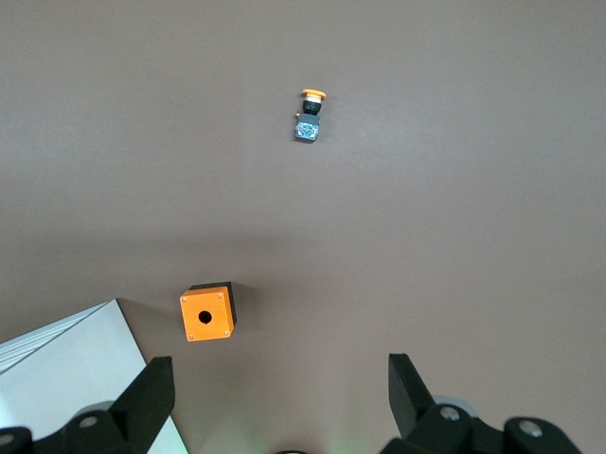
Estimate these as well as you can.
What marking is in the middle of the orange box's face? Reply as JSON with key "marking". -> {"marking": "black round spot"}
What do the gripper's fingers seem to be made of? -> Black plastic or metal
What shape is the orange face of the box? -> It is roughly square.
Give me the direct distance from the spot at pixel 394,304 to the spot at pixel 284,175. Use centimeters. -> 29.6 cm.
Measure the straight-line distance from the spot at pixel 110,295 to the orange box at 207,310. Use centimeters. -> 20.2 cm.
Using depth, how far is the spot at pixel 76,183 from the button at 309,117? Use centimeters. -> 41.2 cm.
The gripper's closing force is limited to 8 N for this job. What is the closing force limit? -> The closing force limit is 8 N.
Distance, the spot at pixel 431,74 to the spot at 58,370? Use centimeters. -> 68.7 cm.
